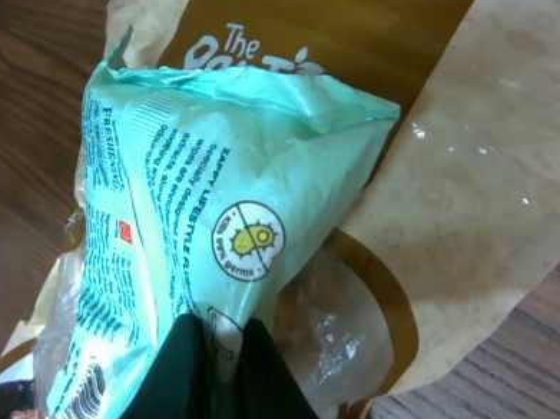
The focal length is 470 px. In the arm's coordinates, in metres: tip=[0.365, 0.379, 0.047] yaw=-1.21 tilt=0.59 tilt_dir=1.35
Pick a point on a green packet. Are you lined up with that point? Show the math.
Green packet: at (231, 152)
Where the gripper would land: (234, 341)
Offset right in the picture ≈ 0.002 m
Offset up in the picture ≈ 0.039 m
Picture right, in the arm's axes = (cos(yaw), sin(yaw)) = (cos(-1.21), sin(-1.21)) = (0.353, -0.936)
Picture up, in the arm's axes = (-sin(yaw), cos(yaw)) = (0.936, 0.353)
Move = offset right × picture right + offset up × picture up = 0.002 × (0.353, -0.936) + 0.039 × (0.936, 0.353) = (0.037, 0.012) m
Goal = tip + move = (0.365, 0.379) + (0.037, 0.012) = (0.402, 0.391) m
Distance to move = √(0.037² + 0.012²) = 0.039 m
Lined up (within 0.02 m)? 0.039 ≥ 0.02, so no
